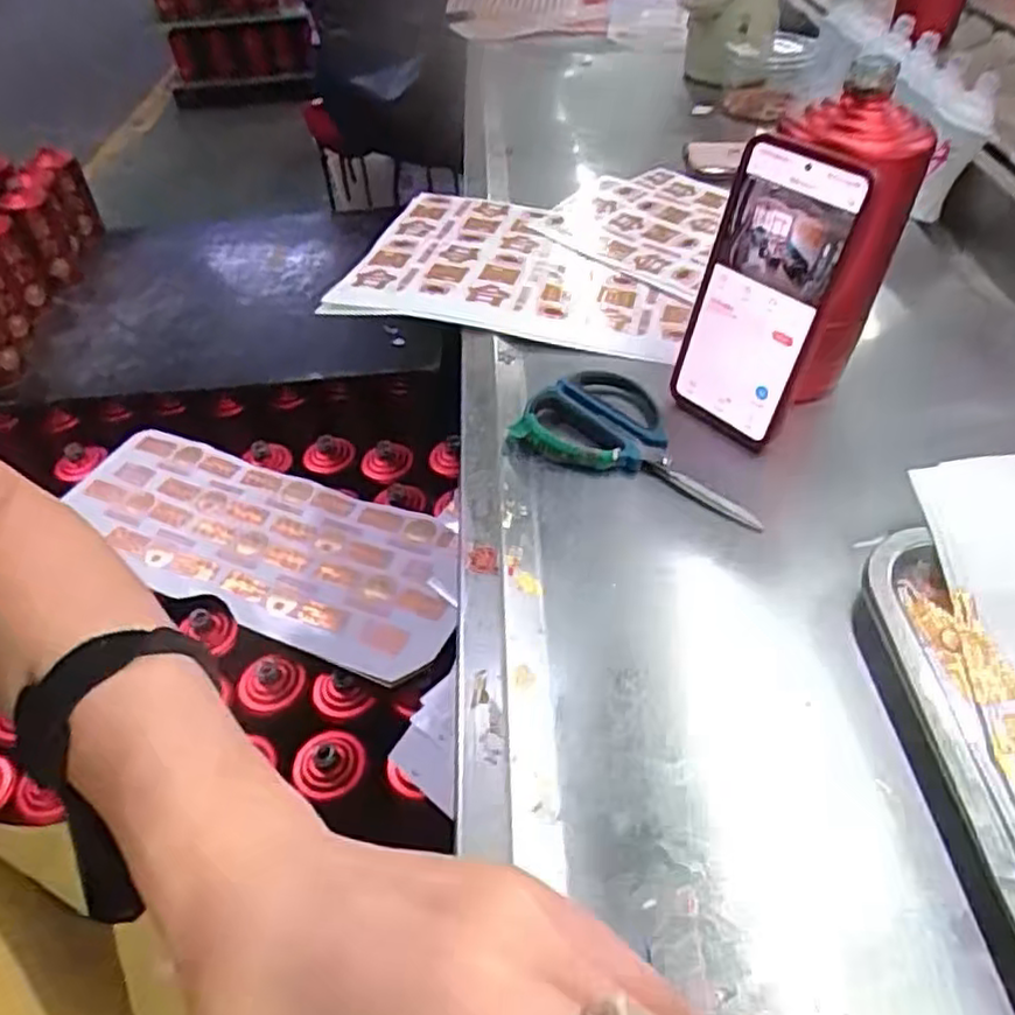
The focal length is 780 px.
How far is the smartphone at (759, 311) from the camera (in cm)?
46.1
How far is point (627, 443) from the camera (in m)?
0.484
